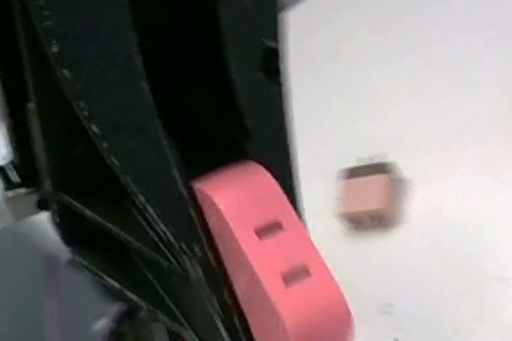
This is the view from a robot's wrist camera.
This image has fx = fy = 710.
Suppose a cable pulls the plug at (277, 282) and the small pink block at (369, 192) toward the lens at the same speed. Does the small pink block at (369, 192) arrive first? No
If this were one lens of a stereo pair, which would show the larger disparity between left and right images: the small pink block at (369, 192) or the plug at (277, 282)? The plug
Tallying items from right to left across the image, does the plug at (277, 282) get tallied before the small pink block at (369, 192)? No
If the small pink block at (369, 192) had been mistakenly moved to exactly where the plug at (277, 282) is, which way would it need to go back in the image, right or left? Right
